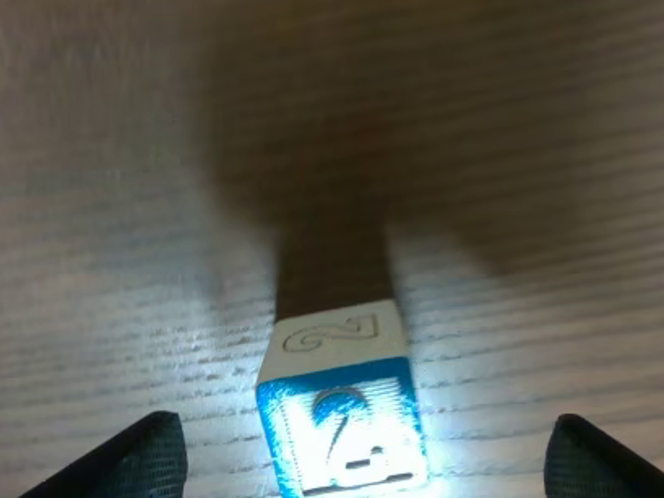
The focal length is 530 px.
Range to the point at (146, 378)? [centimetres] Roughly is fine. About 13 centimetres.
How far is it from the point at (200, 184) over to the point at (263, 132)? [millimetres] Around 18 millimetres, point to point.
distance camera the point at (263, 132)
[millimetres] Roughly 113 millimetres.
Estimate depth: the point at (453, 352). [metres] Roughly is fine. Close to 0.12 metres.
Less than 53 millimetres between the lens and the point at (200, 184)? No
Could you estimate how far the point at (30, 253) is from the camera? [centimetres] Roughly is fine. Depth: 12 centimetres.
